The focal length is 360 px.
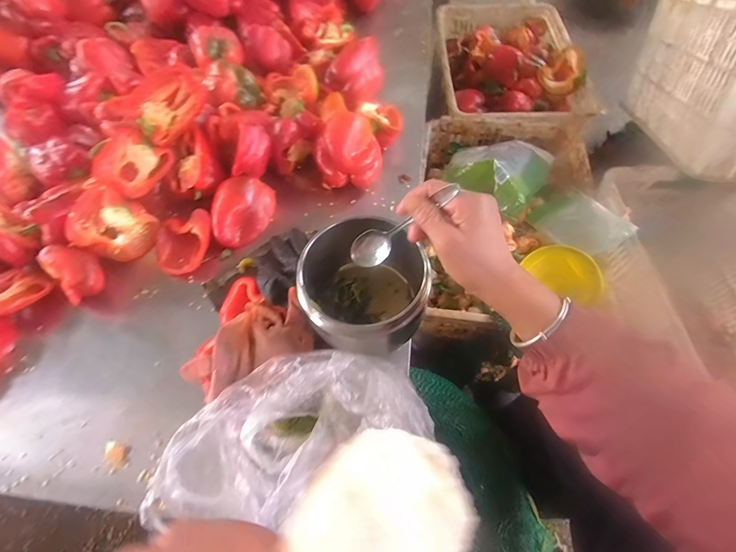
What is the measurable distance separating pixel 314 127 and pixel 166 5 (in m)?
0.514

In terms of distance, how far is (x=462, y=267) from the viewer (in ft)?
1.063

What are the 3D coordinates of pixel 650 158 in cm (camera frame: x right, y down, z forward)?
(76.7, -31.9, 98.2)

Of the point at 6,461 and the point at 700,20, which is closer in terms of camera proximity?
the point at 6,461

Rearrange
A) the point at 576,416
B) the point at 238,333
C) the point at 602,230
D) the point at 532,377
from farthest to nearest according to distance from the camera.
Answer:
the point at 602,230, the point at 238,333, the point at 532,377, the point at 576,416

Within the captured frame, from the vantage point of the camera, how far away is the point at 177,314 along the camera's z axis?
525mm

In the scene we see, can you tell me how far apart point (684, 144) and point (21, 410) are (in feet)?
4.026

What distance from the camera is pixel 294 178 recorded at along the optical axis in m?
0.658

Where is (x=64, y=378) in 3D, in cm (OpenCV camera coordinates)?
(-40.7, 13.8, 48.6)

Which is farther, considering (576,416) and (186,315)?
(186,315)

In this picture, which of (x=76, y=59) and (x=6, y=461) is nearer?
(x=6, y=461)

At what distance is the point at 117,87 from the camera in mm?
650

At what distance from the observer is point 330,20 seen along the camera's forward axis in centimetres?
80.8

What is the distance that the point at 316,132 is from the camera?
1.964 ft

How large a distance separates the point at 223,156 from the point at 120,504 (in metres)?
0.507

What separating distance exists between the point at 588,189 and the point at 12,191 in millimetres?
1055

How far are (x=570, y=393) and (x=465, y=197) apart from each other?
0.198m

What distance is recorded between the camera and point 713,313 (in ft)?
2.620

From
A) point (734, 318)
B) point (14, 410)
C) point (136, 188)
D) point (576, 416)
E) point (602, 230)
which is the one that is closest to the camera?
point (576, 416)

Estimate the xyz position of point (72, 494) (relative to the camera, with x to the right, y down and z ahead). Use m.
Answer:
(-0.339, 0.251, 0.415)

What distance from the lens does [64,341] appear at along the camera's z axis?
0.517 m

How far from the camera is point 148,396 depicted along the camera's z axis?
472 millimetres

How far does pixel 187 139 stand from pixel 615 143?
114.3cm
